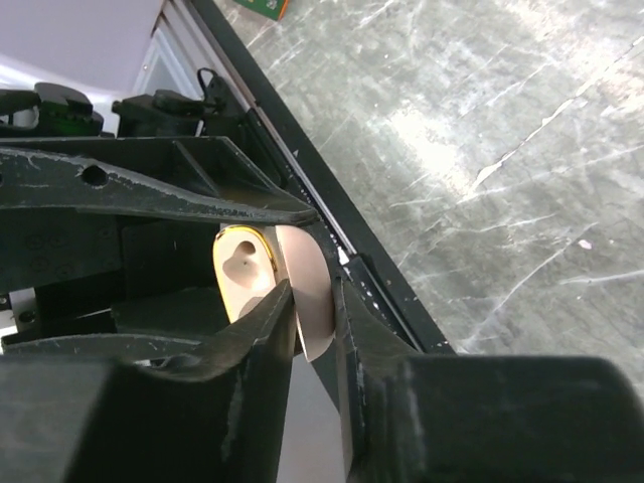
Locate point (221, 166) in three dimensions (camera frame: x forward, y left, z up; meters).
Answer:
(0.188, 0.051, 0.035)

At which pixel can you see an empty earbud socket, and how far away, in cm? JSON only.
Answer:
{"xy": [239, 265], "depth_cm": 15.0}

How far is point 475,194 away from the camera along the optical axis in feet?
1.056

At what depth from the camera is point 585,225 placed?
0.897 ft

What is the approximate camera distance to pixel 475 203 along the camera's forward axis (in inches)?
12.68

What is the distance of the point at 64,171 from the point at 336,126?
0.994ft

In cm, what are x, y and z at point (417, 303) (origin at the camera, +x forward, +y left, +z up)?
(36.7, -8.1, -5.9)

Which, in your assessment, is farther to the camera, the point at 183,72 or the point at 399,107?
the point at 183,72

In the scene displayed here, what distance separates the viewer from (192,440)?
0.050 m

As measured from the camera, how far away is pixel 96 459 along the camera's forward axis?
0.100 feet

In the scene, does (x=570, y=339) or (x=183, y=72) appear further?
(x=183, y=72)

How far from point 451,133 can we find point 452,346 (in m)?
0.182

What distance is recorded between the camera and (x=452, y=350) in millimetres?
348

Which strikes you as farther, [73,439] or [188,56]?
[188,56]

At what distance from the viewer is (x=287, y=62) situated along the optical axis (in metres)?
0.452

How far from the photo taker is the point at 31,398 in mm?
32

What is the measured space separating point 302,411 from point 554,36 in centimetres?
43.5

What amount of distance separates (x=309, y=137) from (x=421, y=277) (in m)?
0.197
